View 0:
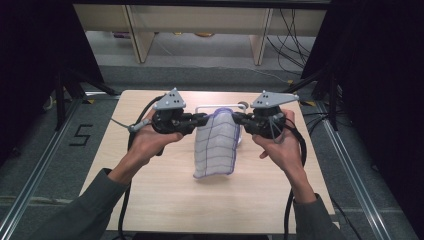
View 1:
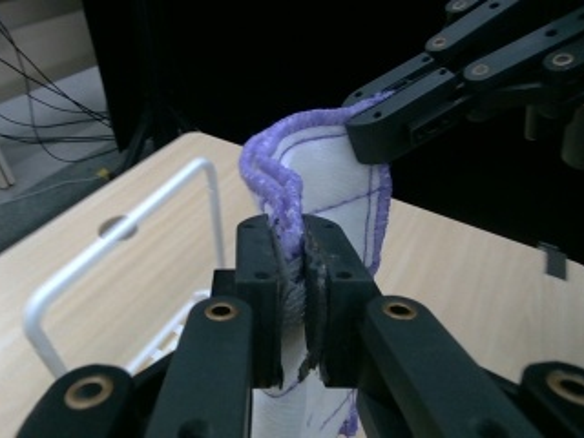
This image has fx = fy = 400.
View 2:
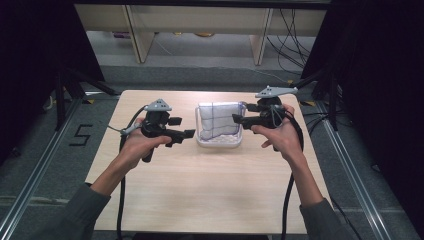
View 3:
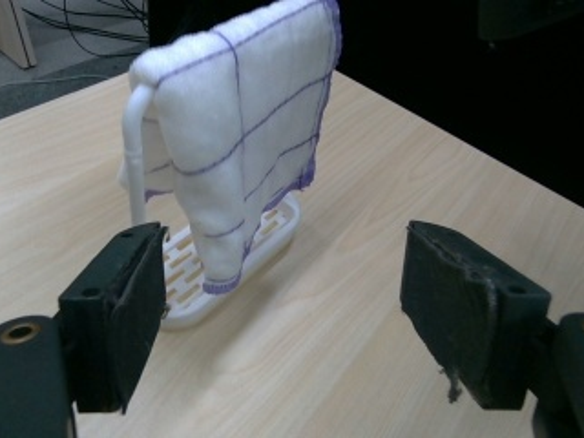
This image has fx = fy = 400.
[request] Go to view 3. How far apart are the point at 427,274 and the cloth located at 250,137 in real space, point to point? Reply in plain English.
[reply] The cloth located at 250,137 lies at a distance from the point at 427,274 of about 136 mm.
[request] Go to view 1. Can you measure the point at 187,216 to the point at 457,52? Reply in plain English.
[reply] From the point at 187,216 to the point at 457,52 it is 411 mm.
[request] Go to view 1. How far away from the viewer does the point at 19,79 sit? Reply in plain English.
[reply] From where the picture was taken, the point at 19,79 is about 1369 mm away.
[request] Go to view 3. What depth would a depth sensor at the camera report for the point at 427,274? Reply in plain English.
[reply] The range from the camera to the point at 427,274 is 87 mm.
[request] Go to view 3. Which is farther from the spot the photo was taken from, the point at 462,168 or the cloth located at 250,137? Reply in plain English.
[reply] Of the point at 462,168 and the cloth located at 250,137, the one farther from the camera is the point at 462,168.
